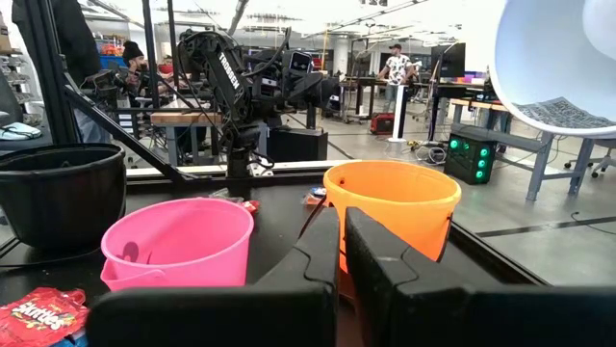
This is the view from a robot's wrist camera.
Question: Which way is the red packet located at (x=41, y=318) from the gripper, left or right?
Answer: Left

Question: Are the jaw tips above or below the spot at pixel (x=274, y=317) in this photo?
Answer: Above

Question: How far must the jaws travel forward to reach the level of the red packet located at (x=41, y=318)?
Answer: 0.141 m

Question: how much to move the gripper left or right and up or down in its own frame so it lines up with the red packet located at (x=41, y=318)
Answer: 0.276 m left and 0.190 m down

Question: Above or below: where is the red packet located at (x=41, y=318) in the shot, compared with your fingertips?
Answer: Below

